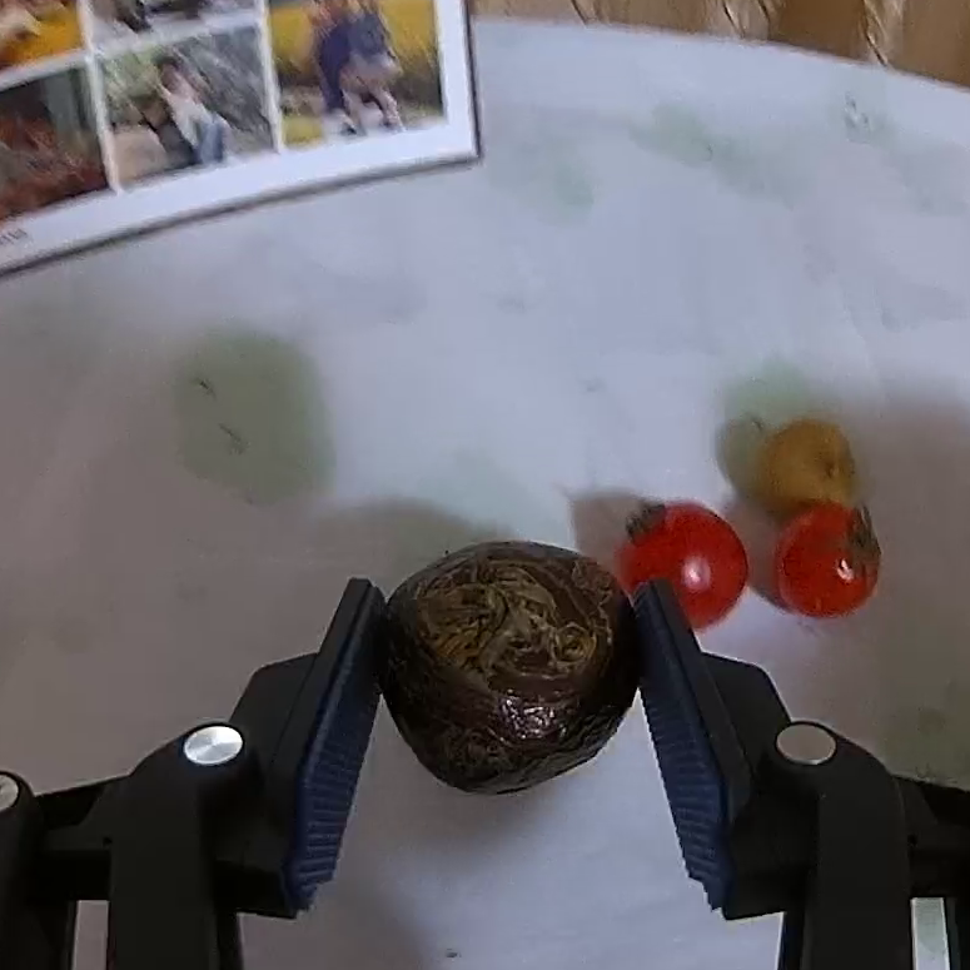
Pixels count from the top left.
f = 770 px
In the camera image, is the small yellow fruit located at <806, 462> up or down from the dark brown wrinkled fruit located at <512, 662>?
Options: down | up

up

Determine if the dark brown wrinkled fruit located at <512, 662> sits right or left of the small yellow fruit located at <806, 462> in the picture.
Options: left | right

left

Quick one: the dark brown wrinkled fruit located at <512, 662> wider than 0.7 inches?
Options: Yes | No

Yes

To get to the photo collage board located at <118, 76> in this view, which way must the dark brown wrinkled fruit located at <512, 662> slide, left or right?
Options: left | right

left

